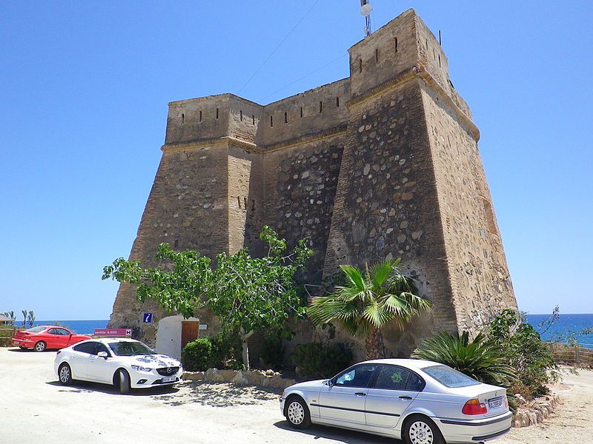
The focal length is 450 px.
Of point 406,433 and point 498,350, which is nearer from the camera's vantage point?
point 406,433

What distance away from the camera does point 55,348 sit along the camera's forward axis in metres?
20.7

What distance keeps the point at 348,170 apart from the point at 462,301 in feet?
17.9

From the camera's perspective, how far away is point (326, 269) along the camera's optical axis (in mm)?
13797

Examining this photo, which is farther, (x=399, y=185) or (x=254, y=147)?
(x=254, y=147)

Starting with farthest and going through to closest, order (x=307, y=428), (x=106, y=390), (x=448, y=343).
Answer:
1. (x=106, y=390)
2. (x=448, y=343)
3. (x=307, y=428)

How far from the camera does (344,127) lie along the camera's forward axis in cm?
1641

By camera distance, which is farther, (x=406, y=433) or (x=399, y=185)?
(x=399, y=185)

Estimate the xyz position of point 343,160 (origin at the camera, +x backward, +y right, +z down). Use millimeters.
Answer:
(-14703, 1551, -2016)

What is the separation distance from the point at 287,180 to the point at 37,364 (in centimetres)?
1122

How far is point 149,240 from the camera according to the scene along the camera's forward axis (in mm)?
17453

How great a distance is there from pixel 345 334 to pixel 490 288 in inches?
189

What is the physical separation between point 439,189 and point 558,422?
5975 millimetres

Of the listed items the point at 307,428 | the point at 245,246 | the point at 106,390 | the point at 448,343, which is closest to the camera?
the point at 307,428

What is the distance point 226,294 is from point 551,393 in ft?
27.4

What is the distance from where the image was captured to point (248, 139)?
1820 cm

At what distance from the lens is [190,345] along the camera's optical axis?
539 inches

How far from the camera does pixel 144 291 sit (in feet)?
41.6

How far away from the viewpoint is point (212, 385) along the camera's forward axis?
11.9 meters

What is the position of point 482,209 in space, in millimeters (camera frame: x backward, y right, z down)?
(-15555, 6500, -452)

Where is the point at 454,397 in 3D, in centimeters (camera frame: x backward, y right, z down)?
(-615, 218, 243)

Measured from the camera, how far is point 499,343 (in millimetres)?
10305

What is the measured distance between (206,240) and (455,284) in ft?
30.1
